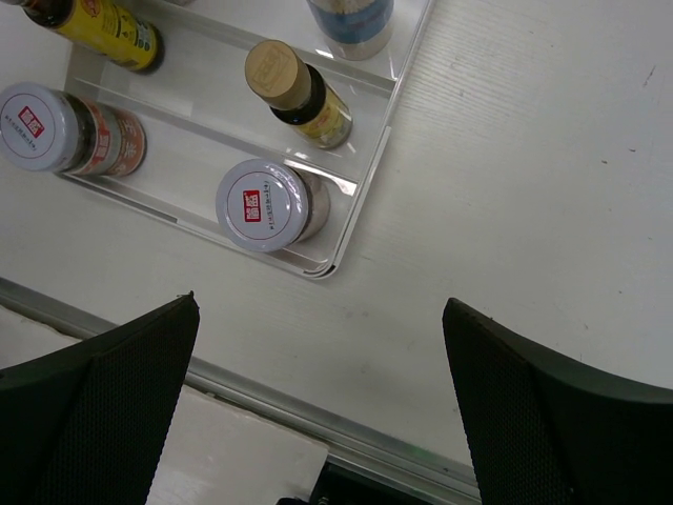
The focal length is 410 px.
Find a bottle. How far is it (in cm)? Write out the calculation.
Position in the image: (300, 99)
Edge pixels: (276, 116), (318, 74)
Size in the image = sqrt((318 - 276)^2 + (116 - 74)^2) = 59 px
True size: about 3.4 cm
Distance from the camera = focal length * true size / size in the image = 410 * 3.4 / 59 = 23.6 cm
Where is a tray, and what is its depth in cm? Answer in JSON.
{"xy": [206, 123], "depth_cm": 36.5}
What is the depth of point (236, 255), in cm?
38.9
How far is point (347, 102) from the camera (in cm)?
34.4
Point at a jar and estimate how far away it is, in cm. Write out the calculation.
Position in the image: (271, 205)
Edge pixels: (257, 251), (284, 165)
Size in the image = sqrt((284 - 257)^2 + (251 - 165)^2) = 90 px
True size: about 5.9 cm
Distance from the camera = focal length * true size / size in the image = 410 * 5.9 / 90 = 26.9 cm
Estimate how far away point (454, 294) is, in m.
0.36
